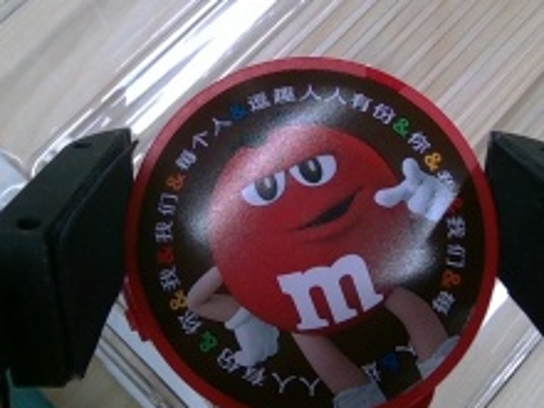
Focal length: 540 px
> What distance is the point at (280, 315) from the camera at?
about 8.3 centimeters
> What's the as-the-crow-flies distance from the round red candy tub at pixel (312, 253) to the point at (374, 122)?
about 2.3 centimeters
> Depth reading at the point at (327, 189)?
about 8.4 centimeters
